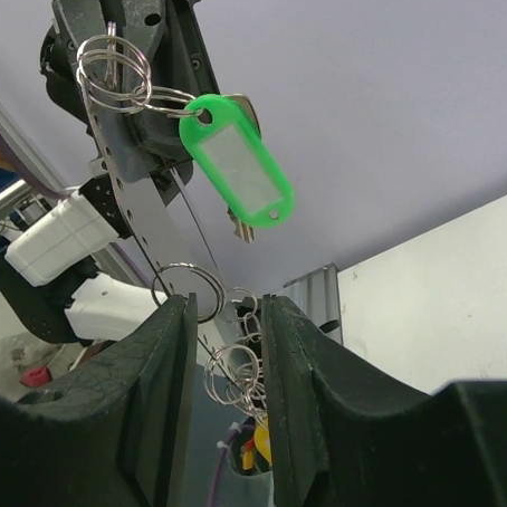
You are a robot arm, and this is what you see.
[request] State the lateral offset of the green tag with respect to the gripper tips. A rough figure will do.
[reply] 3 millimetres right
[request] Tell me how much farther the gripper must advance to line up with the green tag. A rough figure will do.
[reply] 35 millimetres
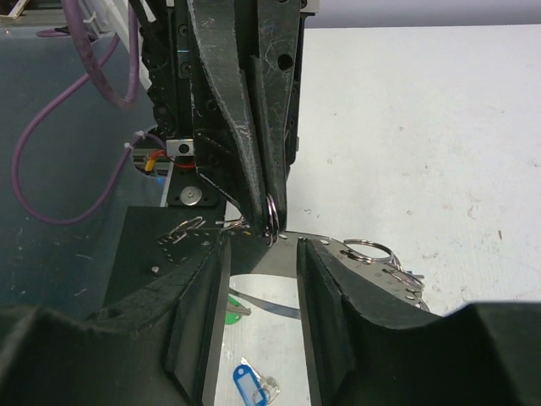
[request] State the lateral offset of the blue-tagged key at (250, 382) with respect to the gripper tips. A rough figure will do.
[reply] 17 millimetres left
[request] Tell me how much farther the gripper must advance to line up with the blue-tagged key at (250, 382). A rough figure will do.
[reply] 21 millimetres
